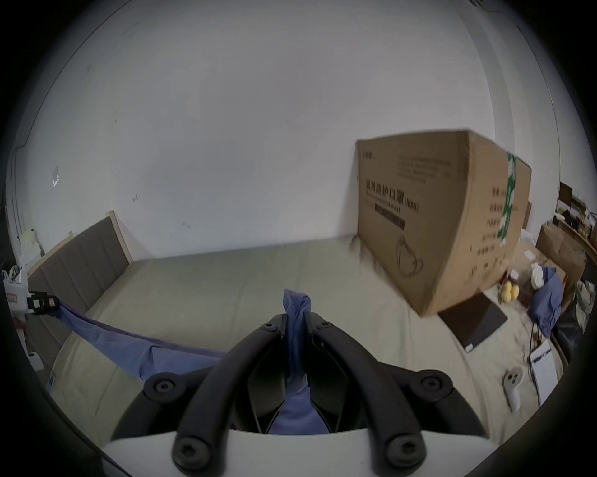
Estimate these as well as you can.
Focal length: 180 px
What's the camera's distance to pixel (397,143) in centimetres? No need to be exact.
42 cm
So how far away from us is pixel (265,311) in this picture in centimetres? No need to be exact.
50 cm
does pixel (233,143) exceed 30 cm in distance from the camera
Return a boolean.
True
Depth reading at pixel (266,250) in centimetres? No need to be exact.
86 cm
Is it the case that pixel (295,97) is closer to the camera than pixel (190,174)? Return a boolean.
True
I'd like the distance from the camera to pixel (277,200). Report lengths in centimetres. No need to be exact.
84 cm
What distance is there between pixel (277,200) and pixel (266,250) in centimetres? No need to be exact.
25 cm
